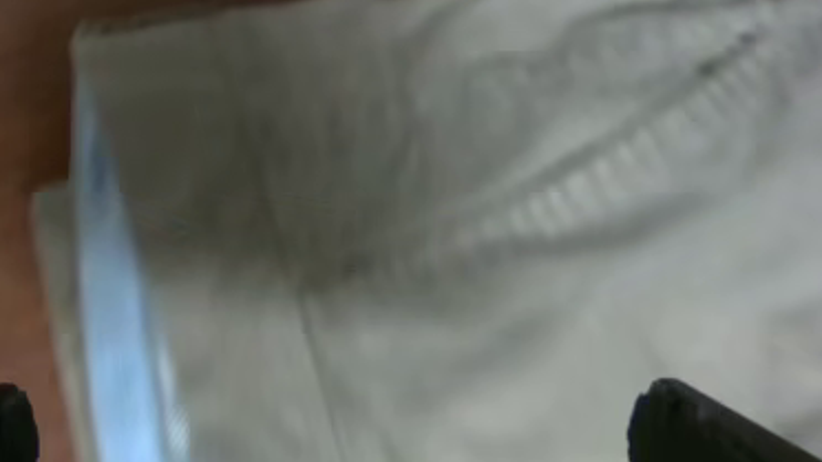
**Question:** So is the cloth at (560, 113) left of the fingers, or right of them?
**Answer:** Right, that's it.

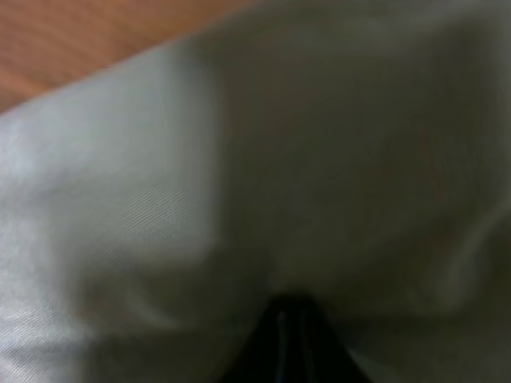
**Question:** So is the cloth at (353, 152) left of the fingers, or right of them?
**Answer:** Right, that's it.

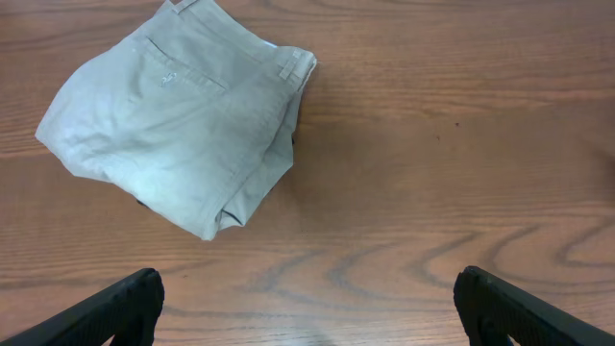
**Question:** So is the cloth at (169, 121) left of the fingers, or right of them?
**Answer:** Left, that's it.

